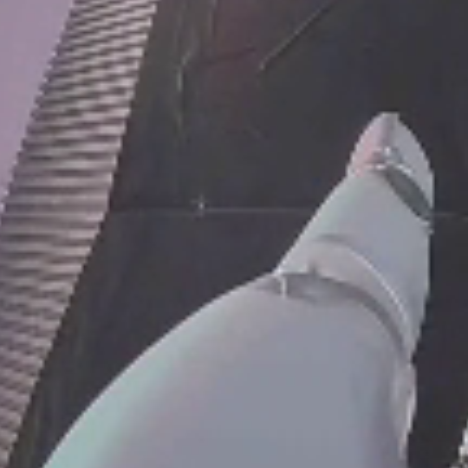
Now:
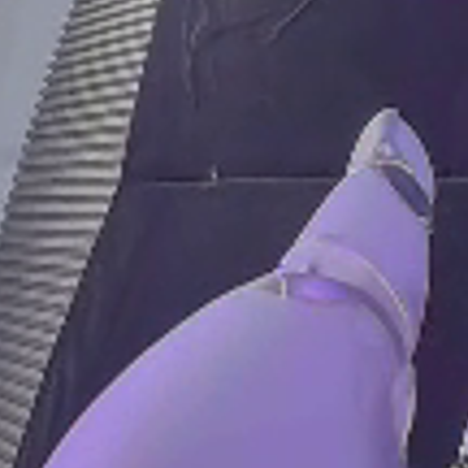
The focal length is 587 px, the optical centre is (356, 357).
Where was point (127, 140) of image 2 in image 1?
[116, 166]
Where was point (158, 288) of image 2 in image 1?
[144, 317]
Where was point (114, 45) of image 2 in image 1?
[105, 70]
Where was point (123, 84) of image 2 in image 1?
[113, 109]
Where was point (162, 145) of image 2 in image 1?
[150, 173]
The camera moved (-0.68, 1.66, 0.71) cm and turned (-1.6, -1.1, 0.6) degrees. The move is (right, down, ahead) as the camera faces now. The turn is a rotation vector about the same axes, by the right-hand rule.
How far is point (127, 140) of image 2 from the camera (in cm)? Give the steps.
Same point in image 1: (116, 166)
Lens distortion: too large to triangulate
Estimated depth: about 117.5 cm
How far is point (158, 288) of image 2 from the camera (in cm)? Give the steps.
Same point in image 1: (144, 317)
Lens distortion: too large to triangulate
Estimated depth: about 101.2 cm
